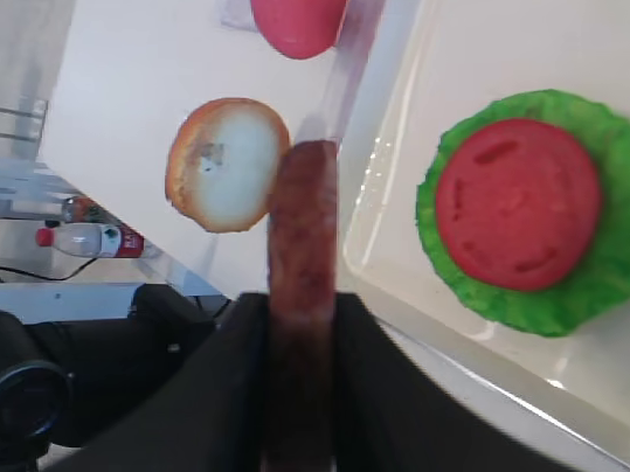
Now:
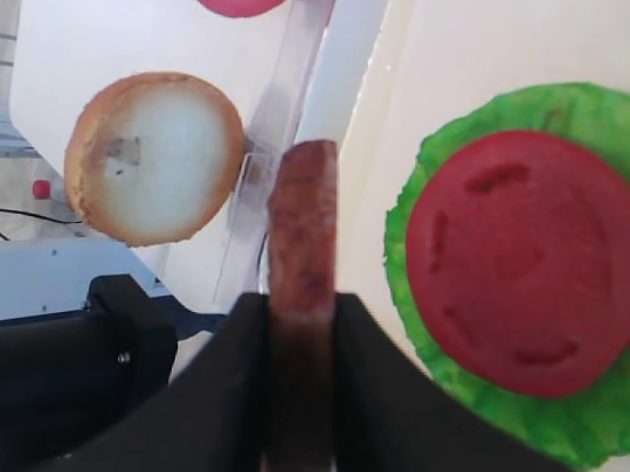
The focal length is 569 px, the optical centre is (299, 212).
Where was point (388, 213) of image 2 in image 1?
[419, 186]
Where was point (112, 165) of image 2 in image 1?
[204, 163]
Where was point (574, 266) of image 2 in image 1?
[551, 200]
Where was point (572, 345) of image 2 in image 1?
[552, 250]
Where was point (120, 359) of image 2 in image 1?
[170, 348]
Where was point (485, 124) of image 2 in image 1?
[486, 121]
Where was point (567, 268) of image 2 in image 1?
[546, 202]
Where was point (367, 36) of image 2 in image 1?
[392, 72]
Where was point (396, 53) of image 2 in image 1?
[414, 83]
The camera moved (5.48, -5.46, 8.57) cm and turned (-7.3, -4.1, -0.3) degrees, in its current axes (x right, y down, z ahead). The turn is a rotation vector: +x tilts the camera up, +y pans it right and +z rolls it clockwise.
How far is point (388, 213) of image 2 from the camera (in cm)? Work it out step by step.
Same point in image 1: (419, 186)
Lens distortion: small
Without the rotation = (419, 186) rotated by (7.3, 4.1, 0.3) degrees = (465, 112)
Shift in y = 112 - 213 = -101 px
Pixels from centre = 112 - 212 = -100 px
Depth = (focal length * move down - pixels from centre * move ahead) / shift = (569 * (-5.46) - (-100) * 8.57) / (-101) = (-3106.74 - (-857)) / (-101) = -2249.74 / (-101) = 22.3 cm
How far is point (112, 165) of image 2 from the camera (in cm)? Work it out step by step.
Same point in image 1: (204, 163)
Lens distortion: small
Without the rotation = (204, 163) rotated by (7.3, 4.1, 0.3) degrees = (245, 89)
Shift in x = 245 - 112 = 133 px
Pixels from centre = 245 - 299 = -54 px
Depth = (focal length * move right - pixels from centre * move ahead) / shift = (569 * 5.48 - (-54) * 8.57) / 133 = (3118.12 - (-462.78)) / 133 = 3580.9 / 133 = 26.9 cm
